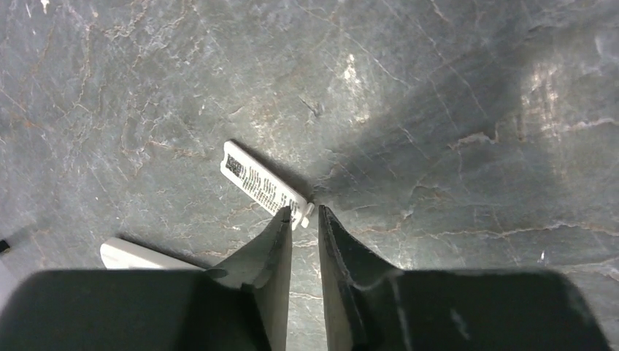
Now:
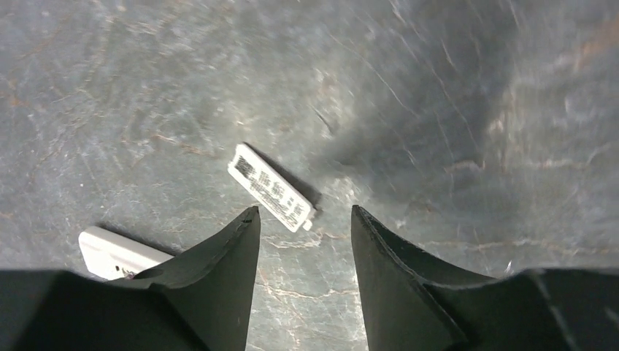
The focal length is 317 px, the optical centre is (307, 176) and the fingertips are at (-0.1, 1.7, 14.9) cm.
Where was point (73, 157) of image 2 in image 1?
[84, 172]
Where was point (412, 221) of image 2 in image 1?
[420, 210]
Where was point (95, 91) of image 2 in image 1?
[90, 104]
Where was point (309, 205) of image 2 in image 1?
[303, 200]
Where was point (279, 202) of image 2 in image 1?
[273, 200]
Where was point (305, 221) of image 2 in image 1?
[302, 218]
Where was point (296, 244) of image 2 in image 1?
[300, 243]
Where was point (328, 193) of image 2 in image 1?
[323, 185]
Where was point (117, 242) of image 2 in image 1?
[134, 251]
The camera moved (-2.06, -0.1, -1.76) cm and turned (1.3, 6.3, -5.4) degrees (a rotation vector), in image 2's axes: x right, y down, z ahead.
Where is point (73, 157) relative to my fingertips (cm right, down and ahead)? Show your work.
Same point in image 1: (84, 172)
Lens distortion: small
Without the rotation = (84, 172) rotated by (-1.3, -6.3, 5.4) degrees = (29, 155)
Shift in x = 29 - 73 = -44 px
Pixels from centre = 29 - 307 = -278 px
Depth = (focal length · move right - pixels from centre · move ahead) / shift = (317 · (-2.06) - (-278) · (-1.76)) / (-44) = (-653.02 - 489.28) / (-44) = -1142.3 / (-44) = 26.0 cm
Right of the camera ≈ -19.5 cm
Down from the camera ≈ -1.5 cm
Offset = (right, down, depth) - fingertips = (-19.5, -1.5, 26.0) - (-0.1, 1.7, 14.9) = (-19.4, -3.2, 11.1) cm
Would closing now pinch that exact spot? no
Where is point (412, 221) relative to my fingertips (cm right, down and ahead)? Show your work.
Same point in image 1: (420, 210)
Lens distortion: small
Without the rotation = (420, 210) rotated by (-1.3, -6.3, 5.4) degrees = (378, 225)
Shift in x = 378 - 412 = -34 px
Pixels from centre = 378 - 307 = 71 px
Depth = (focal length · move right - pixels from centre · move ahead) / shift = (317 · (-2.06) - 71 · (-1.76)) / (-34) = (-653.02 - (-124.96)) / (-34) = -528.06 / (-34) = 15.5 cm
Right of the camera = (x - centre x) · depth / focal length = (412 - 307) · 15.5 / 317 = 5.1 cm
Down from the camera = (y - centre y) · depth / focal length = (221 - 176) · 15.5 / 317 = 2.2 cm
Offset = (right, down, depth) - fingertips = (5.1, 2.2, 15.5) - (-0.1, 1.7, 14.9) = (5.2, 0.5, 0.6) cm
Would closing now pinch that exact spot? no
